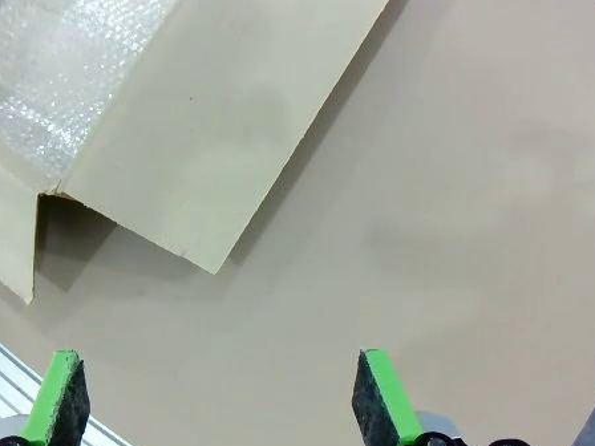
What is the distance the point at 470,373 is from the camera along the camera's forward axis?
0.362 m

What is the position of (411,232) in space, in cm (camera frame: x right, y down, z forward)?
(9.0, 0.7, 37.3)

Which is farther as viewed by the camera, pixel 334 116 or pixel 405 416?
pixel 334 116

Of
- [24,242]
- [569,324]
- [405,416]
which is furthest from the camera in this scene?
[569,324]

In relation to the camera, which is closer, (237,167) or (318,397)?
(237,167)

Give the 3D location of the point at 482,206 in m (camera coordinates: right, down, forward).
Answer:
(0.151, -0.014, 0.373)

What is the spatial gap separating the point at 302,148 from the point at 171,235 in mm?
127

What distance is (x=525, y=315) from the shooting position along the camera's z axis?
0.364m

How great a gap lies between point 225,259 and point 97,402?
0.181 meters

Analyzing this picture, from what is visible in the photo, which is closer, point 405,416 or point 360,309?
point 405,416

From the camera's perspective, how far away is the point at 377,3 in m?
0.350

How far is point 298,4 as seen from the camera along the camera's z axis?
326 mm

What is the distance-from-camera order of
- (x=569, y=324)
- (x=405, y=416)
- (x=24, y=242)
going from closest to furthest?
(x=405, y=416)
(x=24, y=242)
(x=569, y=324)

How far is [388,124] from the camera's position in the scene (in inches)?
15.01

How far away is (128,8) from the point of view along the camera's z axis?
0.396 meters

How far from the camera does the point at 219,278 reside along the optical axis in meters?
0.377

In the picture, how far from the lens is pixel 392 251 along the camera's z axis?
1.222 feet

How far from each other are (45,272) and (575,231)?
1.529 feet

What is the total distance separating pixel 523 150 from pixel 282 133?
20.6cm

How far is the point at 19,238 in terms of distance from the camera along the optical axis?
31.0cm

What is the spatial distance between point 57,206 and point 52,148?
0.053 metres

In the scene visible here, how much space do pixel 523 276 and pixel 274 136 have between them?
231 mm

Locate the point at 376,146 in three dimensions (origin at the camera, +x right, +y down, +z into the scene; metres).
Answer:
(0.064, -0.061, 0.380)
